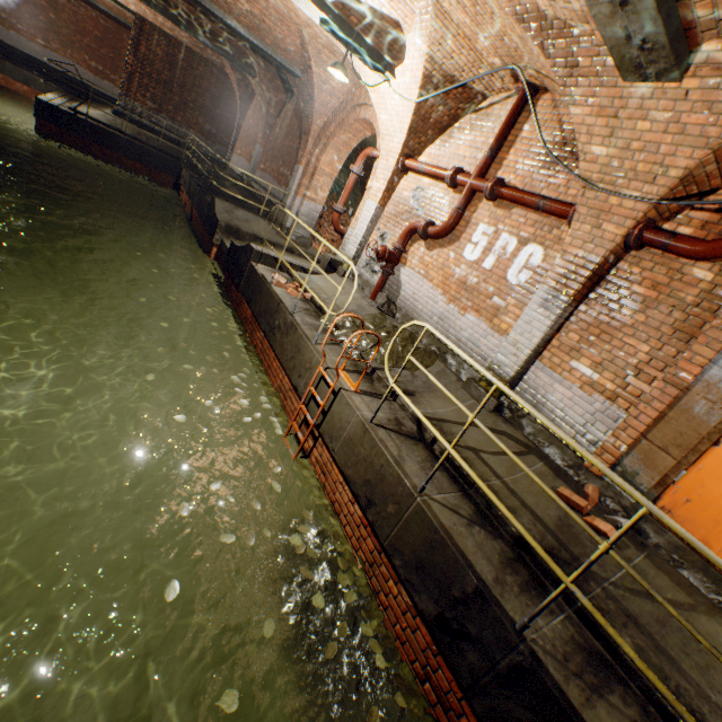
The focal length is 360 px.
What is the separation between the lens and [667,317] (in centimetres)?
401

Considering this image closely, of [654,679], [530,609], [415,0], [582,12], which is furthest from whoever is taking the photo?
[415,0]

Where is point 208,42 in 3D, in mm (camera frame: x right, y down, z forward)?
(-5349, -11152, 12633)

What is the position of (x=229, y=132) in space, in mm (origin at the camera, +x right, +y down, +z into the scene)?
(-6695, -11638, 18391)

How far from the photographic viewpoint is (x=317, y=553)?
4.52 meters

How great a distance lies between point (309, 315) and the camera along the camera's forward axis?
6484mm

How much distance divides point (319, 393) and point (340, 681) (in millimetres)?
3203

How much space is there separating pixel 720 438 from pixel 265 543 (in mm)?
5734

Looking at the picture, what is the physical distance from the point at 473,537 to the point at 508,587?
449mm

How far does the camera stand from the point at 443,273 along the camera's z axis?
6.59 metres

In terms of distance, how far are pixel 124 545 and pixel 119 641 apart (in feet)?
5.14

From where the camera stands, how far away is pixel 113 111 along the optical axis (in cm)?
1759

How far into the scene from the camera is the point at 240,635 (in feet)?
18.2

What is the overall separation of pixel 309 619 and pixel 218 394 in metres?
5.20

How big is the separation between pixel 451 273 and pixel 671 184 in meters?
3.16

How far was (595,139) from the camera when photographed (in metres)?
4.24

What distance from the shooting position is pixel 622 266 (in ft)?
14.5

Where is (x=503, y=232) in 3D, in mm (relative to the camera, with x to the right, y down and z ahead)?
(2281, -2046, 5770)

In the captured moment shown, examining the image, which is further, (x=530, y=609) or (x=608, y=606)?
(x=608, y=606)

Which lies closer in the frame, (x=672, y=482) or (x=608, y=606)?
(x=608, y=606)

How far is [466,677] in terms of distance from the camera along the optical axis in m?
2.77

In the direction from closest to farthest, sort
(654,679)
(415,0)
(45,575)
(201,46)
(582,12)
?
(654,679)
(582,12)
(415,0)
(45,575)
(201,46)

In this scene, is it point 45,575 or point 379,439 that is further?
point 45,575
